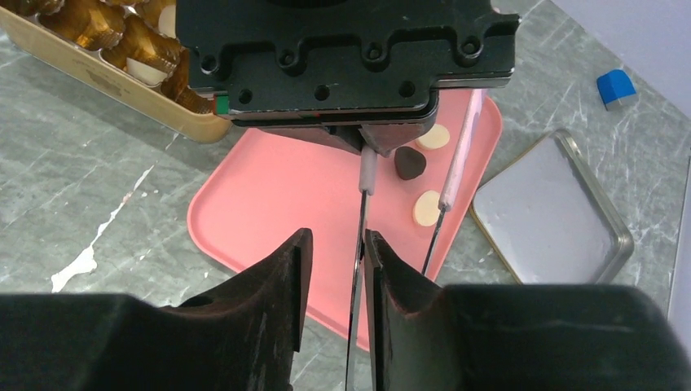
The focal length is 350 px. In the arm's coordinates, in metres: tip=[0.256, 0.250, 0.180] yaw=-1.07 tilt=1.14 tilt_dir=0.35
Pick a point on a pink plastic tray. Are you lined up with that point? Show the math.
Pink plastic tray: at (279, 189)
Spot straight below the gripper: (288, 260)
Offset right in the picture ≈ -0.010 m
Offset up in the picture ≈ 0.063 m
Picture right, in the arm's axes = (cos(yaw), sin(yaw)) = (cos(-1.07), sin(-1.07)) = (0.480, -0.877)
Picture up, in the arm's axes = (-sin(yaw), cos(yaw)) = (0.877, 0.480)
Move = offset right × picture right + offset up × picture up = -0.010 × (0.480, -0.877) + 0.063 × (0.877, 0.480) = (0.050, 0.039) m
New position = tip + move = (0.256, 0.250) + (0.050, 0.039) = (0.306, 0.289) m
Length of the move = √(0.050² + 0.039²) = 0.063 m
Lined up (within 0.02 m)? 0.063 ≥ 0.02, so no
